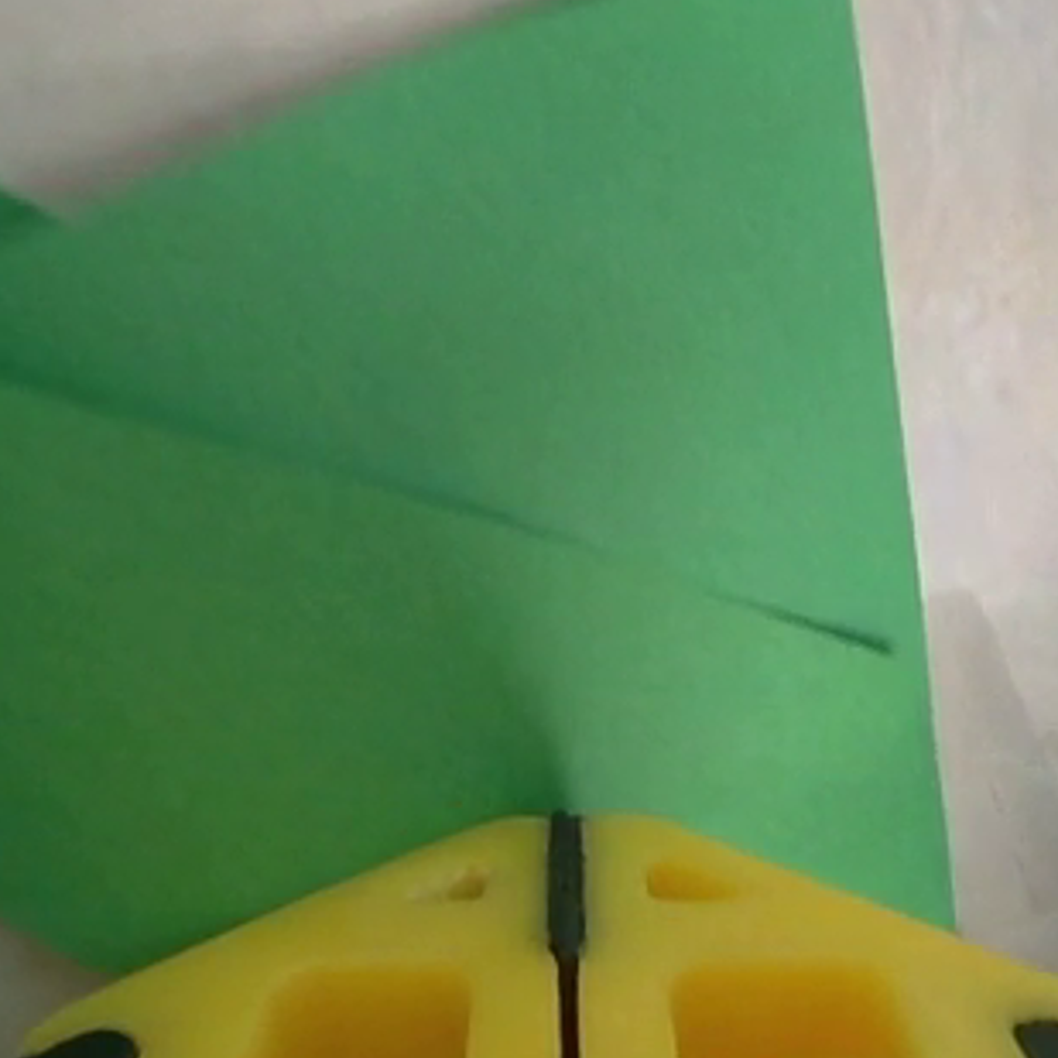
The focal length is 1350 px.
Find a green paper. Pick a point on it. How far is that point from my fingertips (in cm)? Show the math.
Where the fingertips would meet: pixel (563, 882), depth ≈ 9.3 cm
Green paper: pixel (135, 679), depth ≈ 7.1 cm
Forward = object depth − fingertip depth = 7.1 − 9.3 = -2.2 cm
Right of the fingertips ≈ -2.3 cm
Down from the fingertips ≈ -1.9 cm
Straight-line distance = √(forward² + right² + down²) = √((-2.2)² + (-2.3)² + (-1.9)²) = 3.7 cm
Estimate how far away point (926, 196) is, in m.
0.105
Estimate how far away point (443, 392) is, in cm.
7.9
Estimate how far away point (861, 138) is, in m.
0.098
